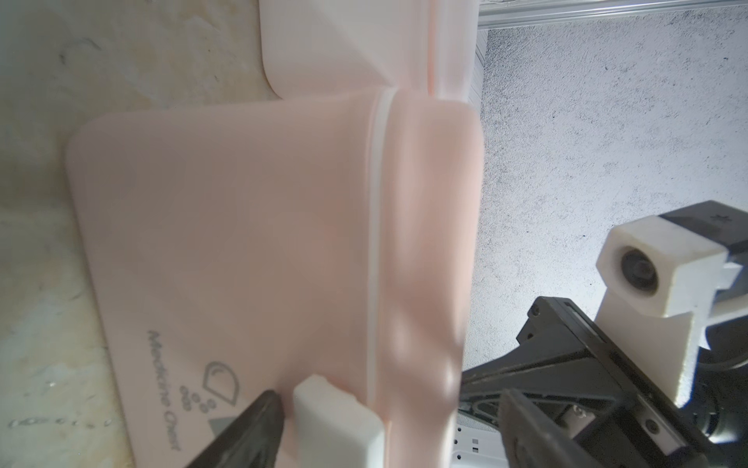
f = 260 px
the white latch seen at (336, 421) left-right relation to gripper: left
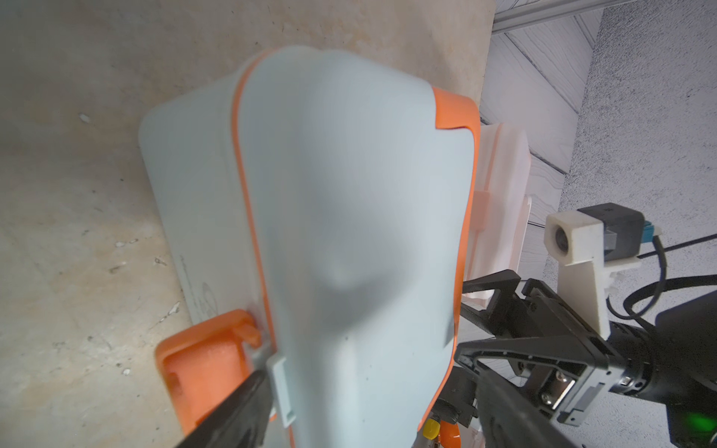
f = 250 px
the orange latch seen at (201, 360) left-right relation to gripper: left
